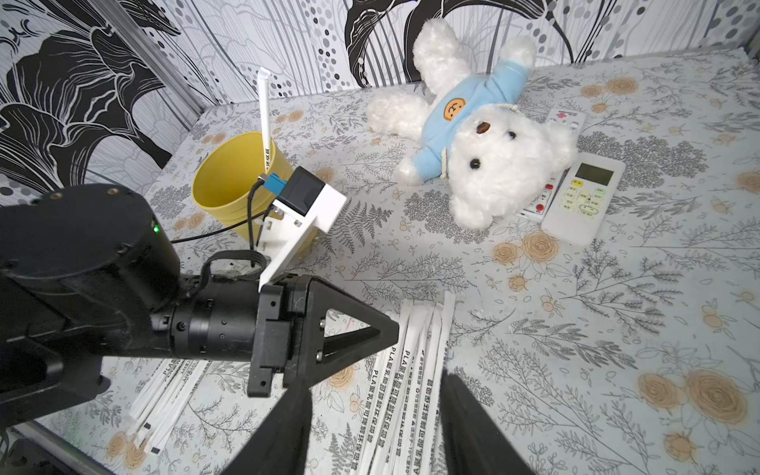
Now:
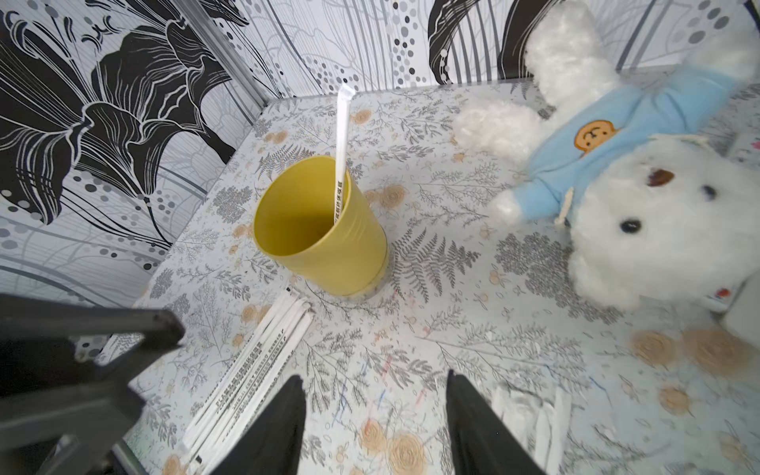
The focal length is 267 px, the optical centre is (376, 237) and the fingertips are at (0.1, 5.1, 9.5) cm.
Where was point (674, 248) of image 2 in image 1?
[498, 173]
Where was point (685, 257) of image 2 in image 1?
[504, 178]
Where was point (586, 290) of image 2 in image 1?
[460, 220]
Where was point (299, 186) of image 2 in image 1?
[233, 161]
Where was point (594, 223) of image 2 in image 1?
[457, 168]
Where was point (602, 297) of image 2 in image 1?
[469, 222]
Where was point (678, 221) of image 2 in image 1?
[496, 155]
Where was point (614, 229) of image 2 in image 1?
[467, 168]
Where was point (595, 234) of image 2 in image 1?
[459, 176]
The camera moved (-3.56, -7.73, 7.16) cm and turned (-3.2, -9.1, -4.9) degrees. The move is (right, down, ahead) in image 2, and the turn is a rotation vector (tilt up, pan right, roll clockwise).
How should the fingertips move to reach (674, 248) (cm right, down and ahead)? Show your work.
Same point in image 1: (498, 173)
Lens distortion: small
Without the rotation = (498, 173) rotated by (3.2, 9.1, 4.9) degrees = (563, 164)
Disparity in x = 563 − 674 = -111 px
Pixels from centre = 563 − 376 = 187 px
Depth = (focal length × move right − pixels from centre × move ahead) / disparity = (267 × (-3.56) − 187 × 7.16) / (-111) = (-950.52 − 1338.92) / (-111) = -2289.44 / (-111) = 20.6 cm
Right of the camera ≈ 23.2 cm
Down from the camera ≈ 0.8 cm
From the fingertips = (right, down, depth) − fingertips = (23.2, 0.8, 20.6) − (0.1, 5.1, 9.5) = (23.1, -4.3, 11.1) cm
Would closing now pinch that exact spot? no
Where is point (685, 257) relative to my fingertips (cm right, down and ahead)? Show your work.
Same point in image 1: (504, 178)
Lens distortion: small
Without the rotation = (504, 178) rotated by (3.2, 9.1, 4.9) degrees = (569, 170)
Disparity in x = 569 − 685 = -116 px
Pixels from centre = 569 − 376 = 193 px
Depth = (focal length × move right − pixels from centre × move ahead) / disparity = (267 × (-3.56) − 193 × 7.16) / (-116) = (-950.52 − 1381.88) / (-116) = -2332.4 / (-116) = 20.1 cm
Right of the camera ≈ 23.4 cm
Down from the camera ≈ 1.4 cm
From the fingertips = (right, down, depth) − fingertips = (23.4, 1.4, 20.1) − (0.1, 5.1, 9.5) = (23.3, -3.7, 10.6) cm
Would closing now pinch that exact spot? no
